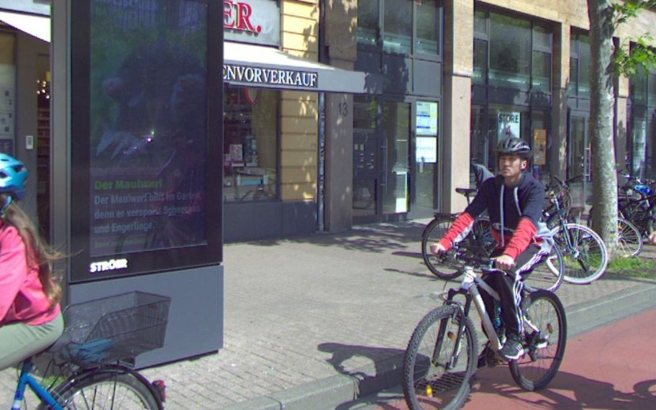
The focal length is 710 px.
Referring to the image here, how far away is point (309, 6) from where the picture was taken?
12.0 meters

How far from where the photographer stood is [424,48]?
1466 centimetres

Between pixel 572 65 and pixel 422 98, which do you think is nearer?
pixel 422 98

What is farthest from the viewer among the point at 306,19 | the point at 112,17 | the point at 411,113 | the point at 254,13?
the point at 411,113

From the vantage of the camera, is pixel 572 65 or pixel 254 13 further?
pixel 572 65

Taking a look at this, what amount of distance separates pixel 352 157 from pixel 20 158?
10446 mm

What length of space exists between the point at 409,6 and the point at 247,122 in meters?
4.15

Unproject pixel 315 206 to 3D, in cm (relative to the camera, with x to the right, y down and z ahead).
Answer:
(-24, 2, 1230)

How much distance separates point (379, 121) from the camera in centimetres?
1366

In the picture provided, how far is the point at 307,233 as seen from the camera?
12067 mm

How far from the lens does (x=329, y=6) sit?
39.9 ft

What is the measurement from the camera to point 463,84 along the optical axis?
15.3m

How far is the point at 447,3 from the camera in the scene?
15017 mm

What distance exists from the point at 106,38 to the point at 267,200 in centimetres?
729

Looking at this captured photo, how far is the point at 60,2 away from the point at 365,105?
12008 millimetres

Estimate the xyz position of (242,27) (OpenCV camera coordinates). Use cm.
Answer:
(-136, -268, 1100)

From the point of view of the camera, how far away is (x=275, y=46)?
11.8 m

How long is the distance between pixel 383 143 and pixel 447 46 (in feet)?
9.25

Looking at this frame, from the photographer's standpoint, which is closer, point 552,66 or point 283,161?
point 283,161

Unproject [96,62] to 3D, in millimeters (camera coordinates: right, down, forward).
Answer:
(-1454, -851, 4297)

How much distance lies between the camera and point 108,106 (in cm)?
444

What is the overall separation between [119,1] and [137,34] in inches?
9.5

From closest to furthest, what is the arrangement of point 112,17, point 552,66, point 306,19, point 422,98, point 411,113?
point 112,17
point 306,19
point 411,113
point 422,98
point 552,66
